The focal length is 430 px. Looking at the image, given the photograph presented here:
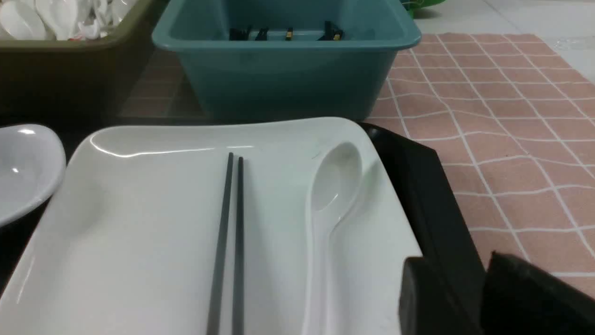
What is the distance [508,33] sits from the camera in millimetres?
615

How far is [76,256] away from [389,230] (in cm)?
21.1

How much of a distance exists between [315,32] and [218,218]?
0.38 meters

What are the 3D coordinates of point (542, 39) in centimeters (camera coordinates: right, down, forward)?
(34.0, -17.8, 59.3)

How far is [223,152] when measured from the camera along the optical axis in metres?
0.37

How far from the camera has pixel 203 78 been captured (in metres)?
0.38

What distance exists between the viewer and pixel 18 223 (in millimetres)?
308

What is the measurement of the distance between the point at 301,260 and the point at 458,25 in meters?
0.51

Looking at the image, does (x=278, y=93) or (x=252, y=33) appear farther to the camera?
(x=252, y=33)

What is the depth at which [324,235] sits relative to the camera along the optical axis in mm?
297

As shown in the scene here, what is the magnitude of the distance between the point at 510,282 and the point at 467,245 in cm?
19.1

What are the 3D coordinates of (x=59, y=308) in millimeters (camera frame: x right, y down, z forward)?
(-141, 83, 255)

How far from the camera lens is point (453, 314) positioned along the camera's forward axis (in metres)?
0.08

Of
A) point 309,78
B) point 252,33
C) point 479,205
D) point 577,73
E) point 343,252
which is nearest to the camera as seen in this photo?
point 343,252

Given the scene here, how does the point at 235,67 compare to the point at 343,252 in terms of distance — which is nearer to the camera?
the point at 343,252

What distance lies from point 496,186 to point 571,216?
0.184 feet

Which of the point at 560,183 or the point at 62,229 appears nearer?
the point at 62,229

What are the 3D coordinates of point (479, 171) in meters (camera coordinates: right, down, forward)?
(0.156, 0.003, 0.364)

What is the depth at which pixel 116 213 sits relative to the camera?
0.32 metres

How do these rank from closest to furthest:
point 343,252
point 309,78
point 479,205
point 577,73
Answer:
1. point 343,252
2. point 479,205
3. point 309,78
4. point 577,73

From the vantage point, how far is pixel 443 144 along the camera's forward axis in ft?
1.30

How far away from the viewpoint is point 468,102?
457mm

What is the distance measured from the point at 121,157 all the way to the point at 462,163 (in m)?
0.29
